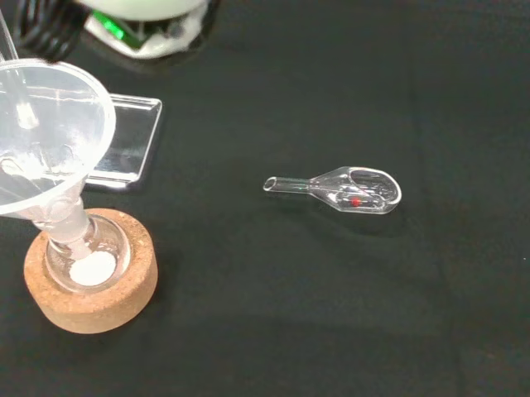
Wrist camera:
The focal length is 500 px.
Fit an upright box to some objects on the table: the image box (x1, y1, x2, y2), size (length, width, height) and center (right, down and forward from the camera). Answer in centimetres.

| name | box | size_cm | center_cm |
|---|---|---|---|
| glass weighing funnel | [263, 166, 402, 214] | [10.7, 3.4, 2.3] | [5.4, -0.8, 39.9] |

